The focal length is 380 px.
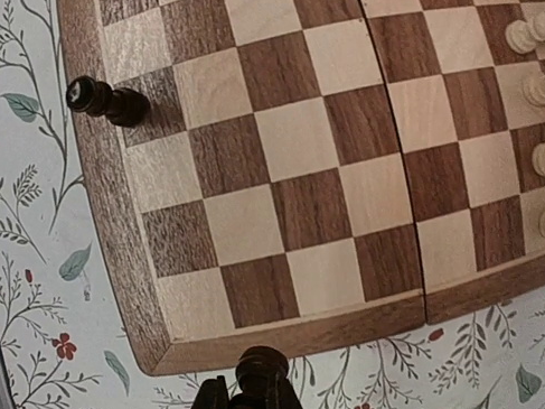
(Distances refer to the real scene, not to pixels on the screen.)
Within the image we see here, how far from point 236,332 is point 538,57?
0.20m

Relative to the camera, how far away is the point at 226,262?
165 millimetres

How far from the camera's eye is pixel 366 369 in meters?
0.20

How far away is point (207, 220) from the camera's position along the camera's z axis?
0.16 metres

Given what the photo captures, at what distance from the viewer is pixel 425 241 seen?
0.16 meters

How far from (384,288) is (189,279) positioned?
88 millimetres

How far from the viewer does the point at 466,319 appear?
0.19 m

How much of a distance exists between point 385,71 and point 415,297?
0.10 metres

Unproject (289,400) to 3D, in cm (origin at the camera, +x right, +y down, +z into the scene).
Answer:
(0.4, 4.3, 7.6)

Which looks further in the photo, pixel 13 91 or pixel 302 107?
pixel 13 91

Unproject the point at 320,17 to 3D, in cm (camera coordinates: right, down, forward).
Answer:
(2.2, -8.1, 15.3)

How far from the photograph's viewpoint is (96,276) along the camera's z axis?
7.65 inches

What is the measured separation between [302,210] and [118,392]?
16.1 centimetres

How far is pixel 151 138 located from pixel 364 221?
9.9 centimetres

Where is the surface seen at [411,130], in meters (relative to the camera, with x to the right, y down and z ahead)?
(0.060, -0.032, 0.156)

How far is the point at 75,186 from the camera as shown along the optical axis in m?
0.19

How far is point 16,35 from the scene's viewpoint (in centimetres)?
18.1

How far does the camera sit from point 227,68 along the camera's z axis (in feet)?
0.51

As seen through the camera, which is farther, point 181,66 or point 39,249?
point 39,249

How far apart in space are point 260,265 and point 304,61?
0.09 meters
